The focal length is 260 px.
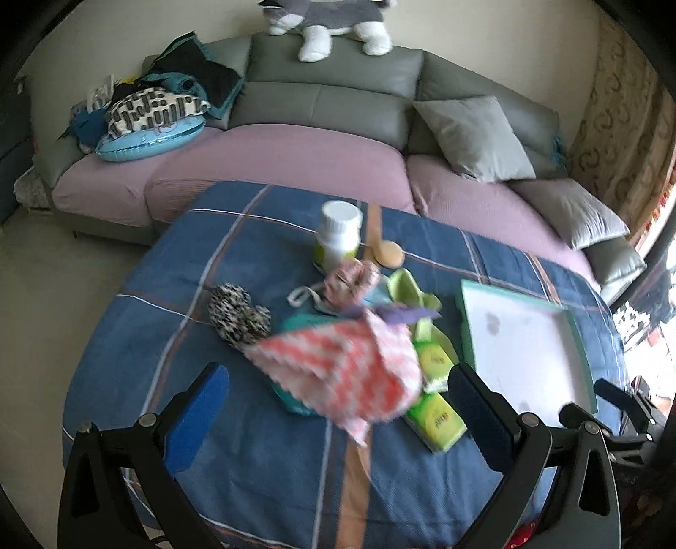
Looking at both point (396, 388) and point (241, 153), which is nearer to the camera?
point (396, 388)

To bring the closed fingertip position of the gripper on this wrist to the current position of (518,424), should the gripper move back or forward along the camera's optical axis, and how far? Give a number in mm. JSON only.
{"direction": "back", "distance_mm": 72}

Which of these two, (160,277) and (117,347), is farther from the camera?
(160,277)

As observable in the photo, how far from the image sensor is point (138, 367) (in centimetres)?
19.8

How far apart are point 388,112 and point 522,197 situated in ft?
2.03

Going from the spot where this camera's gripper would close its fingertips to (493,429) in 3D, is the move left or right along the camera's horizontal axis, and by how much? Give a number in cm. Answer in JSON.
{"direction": "right", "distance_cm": 5.1}

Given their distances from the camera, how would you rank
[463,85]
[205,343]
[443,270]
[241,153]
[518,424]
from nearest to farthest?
[518,424], [205,343], [443,270], [241,153], [463,85]

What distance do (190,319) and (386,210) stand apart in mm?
382

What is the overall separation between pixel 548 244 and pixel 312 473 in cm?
79.2

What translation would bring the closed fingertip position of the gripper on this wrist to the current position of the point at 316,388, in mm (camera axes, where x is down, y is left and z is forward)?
(30, 13, 33)

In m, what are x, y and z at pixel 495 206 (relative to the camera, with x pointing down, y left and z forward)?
(-0.245, -0.461, 0.624)

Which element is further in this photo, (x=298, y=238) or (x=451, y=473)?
(x=298, y=238)

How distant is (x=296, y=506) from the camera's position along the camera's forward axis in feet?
0.51

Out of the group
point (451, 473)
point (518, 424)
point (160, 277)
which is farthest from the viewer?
point (160, 277)

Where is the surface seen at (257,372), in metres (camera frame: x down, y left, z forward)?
(0.078, 0.076, 0.232)

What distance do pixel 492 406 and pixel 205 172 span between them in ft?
2.25

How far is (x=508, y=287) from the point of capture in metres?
0.38

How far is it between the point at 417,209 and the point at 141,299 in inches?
22.87

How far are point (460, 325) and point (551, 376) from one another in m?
0.18

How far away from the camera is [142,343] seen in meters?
0.21

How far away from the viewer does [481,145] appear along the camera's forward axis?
2.262 ft

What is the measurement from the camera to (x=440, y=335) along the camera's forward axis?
0.29 metres

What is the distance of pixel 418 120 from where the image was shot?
0.85 m

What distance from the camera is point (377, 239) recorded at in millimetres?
399

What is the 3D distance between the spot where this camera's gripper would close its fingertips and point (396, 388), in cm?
5.2

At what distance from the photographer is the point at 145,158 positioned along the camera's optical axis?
585 mm

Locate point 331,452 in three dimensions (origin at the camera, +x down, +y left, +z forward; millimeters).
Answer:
(141, 5, 194)
